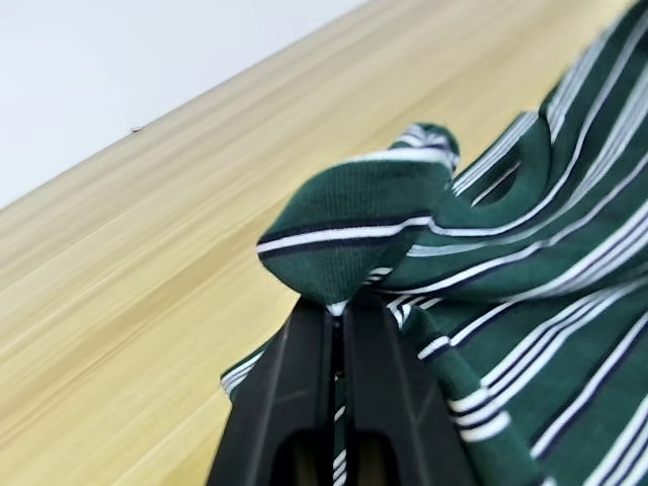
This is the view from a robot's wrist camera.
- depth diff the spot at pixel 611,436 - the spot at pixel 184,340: -10 centimeters
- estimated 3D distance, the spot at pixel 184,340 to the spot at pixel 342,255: 19 centimeters
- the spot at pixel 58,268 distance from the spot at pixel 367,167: 42 centimeters
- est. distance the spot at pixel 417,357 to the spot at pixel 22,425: 29 centimeters
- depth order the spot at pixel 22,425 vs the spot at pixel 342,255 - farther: the spot at pixel 22,425
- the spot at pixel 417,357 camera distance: 6 centimeters
